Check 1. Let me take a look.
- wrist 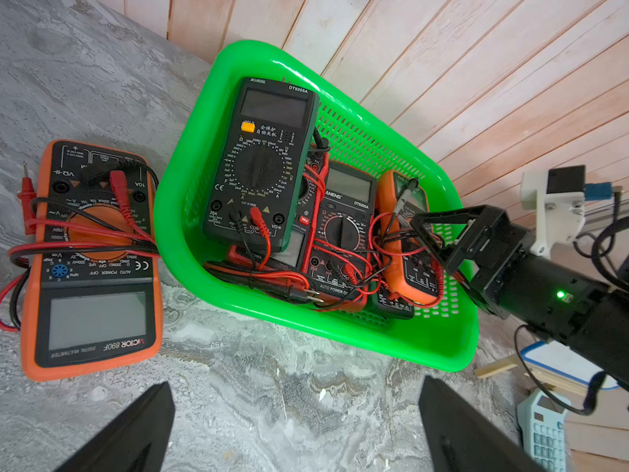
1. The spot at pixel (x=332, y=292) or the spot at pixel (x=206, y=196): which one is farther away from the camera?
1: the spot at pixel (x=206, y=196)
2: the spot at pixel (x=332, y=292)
2: the spot at pixel (x=332, y=292)
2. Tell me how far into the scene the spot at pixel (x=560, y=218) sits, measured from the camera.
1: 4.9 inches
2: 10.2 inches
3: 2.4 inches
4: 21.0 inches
2: 10.2 inches
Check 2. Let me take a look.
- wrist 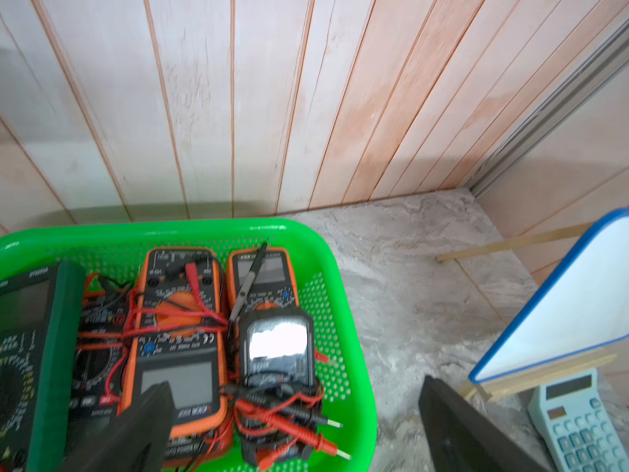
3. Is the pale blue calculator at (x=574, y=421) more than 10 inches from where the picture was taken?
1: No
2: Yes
2: Yes
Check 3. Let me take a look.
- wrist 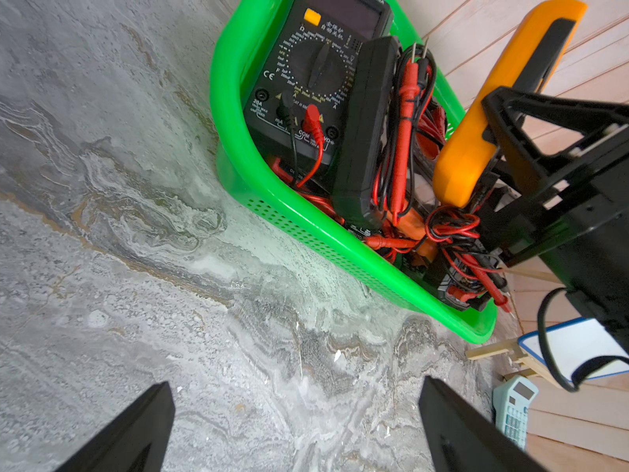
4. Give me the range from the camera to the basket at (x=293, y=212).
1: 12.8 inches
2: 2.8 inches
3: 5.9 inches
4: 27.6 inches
3: 5.9 inches
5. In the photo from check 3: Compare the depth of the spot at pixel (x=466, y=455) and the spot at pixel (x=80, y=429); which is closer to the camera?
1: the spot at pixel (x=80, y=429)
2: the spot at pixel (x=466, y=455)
2: the spot at pixel (x=466, y=455)
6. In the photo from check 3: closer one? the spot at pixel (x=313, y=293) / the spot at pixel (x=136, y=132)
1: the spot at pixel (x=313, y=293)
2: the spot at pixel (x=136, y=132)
2: the spot at pixel (x=136, y=132)
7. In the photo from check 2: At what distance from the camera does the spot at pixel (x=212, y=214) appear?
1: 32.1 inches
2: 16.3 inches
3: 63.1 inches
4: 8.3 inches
2: 16.3 inches
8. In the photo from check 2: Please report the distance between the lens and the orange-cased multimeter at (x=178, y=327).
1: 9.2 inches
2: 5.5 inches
1: 9.2 inches
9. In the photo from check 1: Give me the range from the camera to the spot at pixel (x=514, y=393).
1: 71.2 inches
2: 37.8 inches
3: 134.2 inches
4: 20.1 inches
4: 20.1 inches
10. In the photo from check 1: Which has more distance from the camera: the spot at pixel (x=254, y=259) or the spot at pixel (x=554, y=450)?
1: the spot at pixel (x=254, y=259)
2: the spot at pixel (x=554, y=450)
2: the spot at pixel (x=554, y=450)
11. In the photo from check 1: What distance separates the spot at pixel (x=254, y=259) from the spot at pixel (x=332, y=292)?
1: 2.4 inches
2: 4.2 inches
2: 4.2 inches
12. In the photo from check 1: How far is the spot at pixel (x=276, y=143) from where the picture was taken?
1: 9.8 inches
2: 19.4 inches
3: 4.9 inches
1: 9.8 inches
